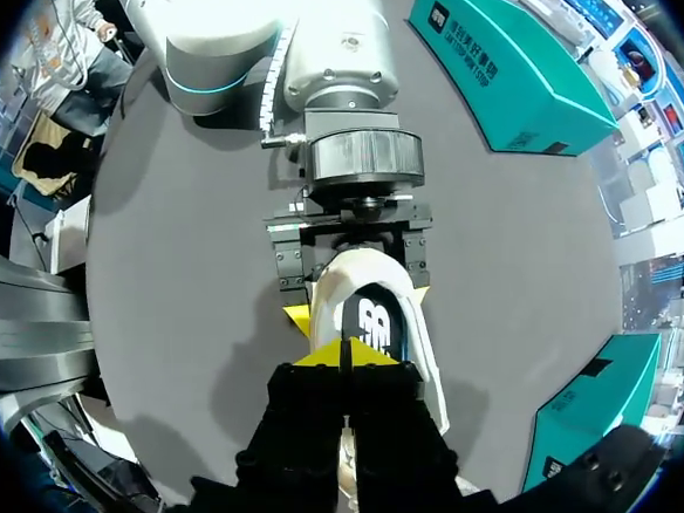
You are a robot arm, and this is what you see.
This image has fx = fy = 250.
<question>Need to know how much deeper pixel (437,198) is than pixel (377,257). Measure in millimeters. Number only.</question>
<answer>126</answer>
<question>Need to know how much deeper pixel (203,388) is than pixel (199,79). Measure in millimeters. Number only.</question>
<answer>56</answer>
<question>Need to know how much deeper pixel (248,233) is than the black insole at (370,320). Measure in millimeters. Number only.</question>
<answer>45</answer>
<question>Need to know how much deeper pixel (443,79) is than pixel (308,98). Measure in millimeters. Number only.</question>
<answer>143</answer>
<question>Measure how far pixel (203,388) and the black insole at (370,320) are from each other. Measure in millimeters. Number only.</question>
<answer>199</answer>
